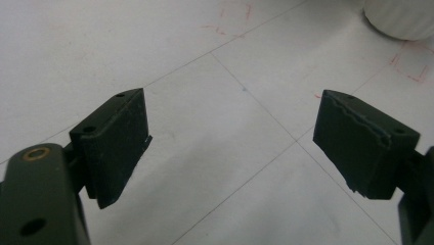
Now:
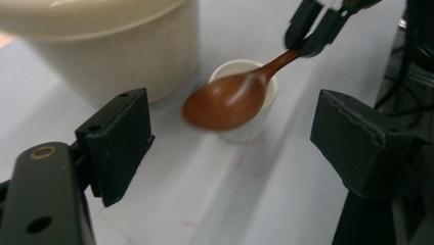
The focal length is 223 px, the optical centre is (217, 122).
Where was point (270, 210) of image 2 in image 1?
[433, 120]
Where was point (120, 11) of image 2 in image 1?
out of view
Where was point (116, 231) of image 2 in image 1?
[228, 74]
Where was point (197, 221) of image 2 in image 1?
hidden
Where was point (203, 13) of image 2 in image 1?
out of view
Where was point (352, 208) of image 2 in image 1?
out of view
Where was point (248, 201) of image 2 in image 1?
[402, 101]
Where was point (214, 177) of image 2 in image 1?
[357, 63]
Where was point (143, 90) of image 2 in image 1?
on the gripper
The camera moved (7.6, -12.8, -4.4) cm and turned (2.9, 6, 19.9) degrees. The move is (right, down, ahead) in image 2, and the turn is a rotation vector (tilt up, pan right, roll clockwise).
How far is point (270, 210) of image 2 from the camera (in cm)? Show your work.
Same point in image 1: (433, 120)
Lens distortion: small
With the camera's turn undone = (433, 120) rotated by (-2.9, -6, -19.9) degrees = (381, 68)
Shift in y = 68 − 210 = -142 px
Pixels from centre = 68 − 122 = -54 px
Depth = (focal length × move down − pixels from centre × move ahead) / shift = (223 × (-12.8) − (-54) × (-4.4)) / (-142) = (-2854.4 − 237.6) / (-142) = -3092 / (-142) = 21.8 cm
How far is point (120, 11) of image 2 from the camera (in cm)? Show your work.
Same point in image 1: out of view, so can't triangulate
Depth ≈ 14.6 cm
